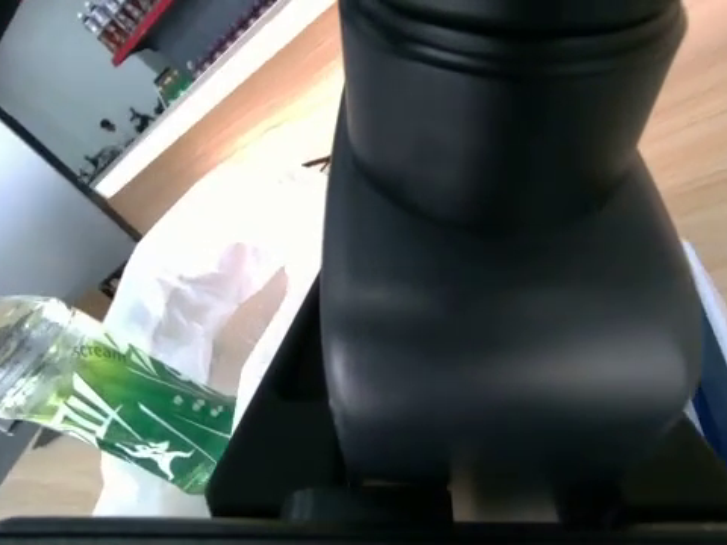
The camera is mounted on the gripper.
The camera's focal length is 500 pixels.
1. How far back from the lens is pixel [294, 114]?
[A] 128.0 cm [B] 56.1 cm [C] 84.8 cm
B
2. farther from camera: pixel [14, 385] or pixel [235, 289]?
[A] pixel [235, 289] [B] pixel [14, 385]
A
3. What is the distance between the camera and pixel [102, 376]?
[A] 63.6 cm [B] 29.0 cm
B
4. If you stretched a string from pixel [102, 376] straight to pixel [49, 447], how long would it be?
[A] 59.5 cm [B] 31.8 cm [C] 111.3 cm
A
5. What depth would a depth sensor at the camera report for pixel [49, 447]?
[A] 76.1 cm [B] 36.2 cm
A
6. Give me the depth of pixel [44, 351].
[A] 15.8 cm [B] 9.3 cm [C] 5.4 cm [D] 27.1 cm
D
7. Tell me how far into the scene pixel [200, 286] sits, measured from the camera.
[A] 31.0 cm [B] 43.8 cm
B
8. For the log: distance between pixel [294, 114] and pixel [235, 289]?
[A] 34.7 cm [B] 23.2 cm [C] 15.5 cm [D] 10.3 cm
B
